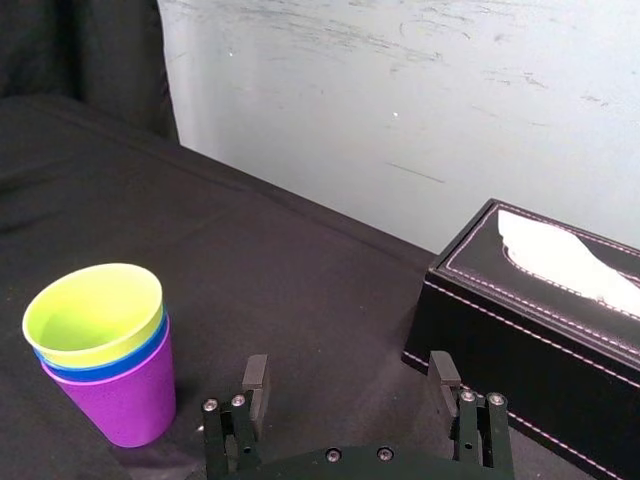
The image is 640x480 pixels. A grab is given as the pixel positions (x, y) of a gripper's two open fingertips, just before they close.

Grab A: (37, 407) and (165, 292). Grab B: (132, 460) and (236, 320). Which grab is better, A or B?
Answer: A

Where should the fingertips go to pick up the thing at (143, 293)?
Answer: [[18, 378], [185, 308]]

